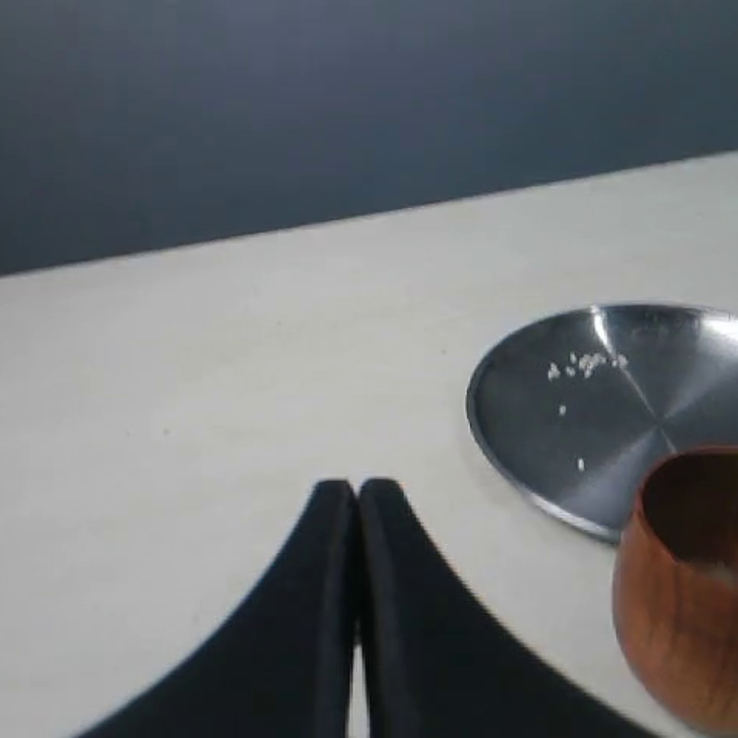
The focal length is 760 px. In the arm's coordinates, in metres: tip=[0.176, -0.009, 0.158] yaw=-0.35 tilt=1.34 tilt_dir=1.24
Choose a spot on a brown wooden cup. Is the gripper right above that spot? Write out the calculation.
Brown wooden cup: pixel (735, 609)
Spot straight below the gripper: below the picture
Gap right in the picture ~ 0.106 m
Gap up in the picture ~ 0.062 m
Picture right, in the arm's axes = (cos(yaw), sin(yaw)) = (cos(-0.35), sin(-0.35)) = (0.939, -0.343)
Picture up, in the arm's axes = (-sin(yaw), cos(yaw)) = (0.343, 0.939)
Move = gap right * picture right + gap up * picture up = 0.106 * (0.939, -0.343) + 0.062 * (0.343, 0.939) = (0.121, 0.022) m
Target = tip + move = (0.176, -0.009) + (0.121, 0.022) = (0.297, 0.013) m
Distance to move = sqrt(0.121**2 + 0.022**2) = 0.123 m
Lined up (within 0.02 m)? 0.123 >= 0.02, so no
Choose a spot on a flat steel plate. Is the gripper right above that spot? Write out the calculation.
Flat steel plate: pixel (658, 387)
Spot straight below the gripper: below the picture
Gap right in the picture ~ 0.162 m
Gap up in the picture ~ 0.261 m
Picture right, in the arm's axes = (cos(yaw), sin(yaw)) = (cos(-0.35), sin(-0.35)) = (0.939, -0.343)
Picture up, in the arm's axes = (-sin(yaw), cos(yaw)) = (0.343, 0.939)
Move = gap right * picture right + gap up * picture up = 0.162 * (0.939, -0.343) + 0.261 * (0.343, 0.939) = (0.242, 0.190) m
Target = tip + move = (0.176, -0.009) + (0.242, 0.190) = (0.418, 0.181) m
Distance to move = sqrt(0.242**2 + 0.190**2) = 0.308 m
Lined up (within 0.02 m)? 0.308 >= 0.02, so no
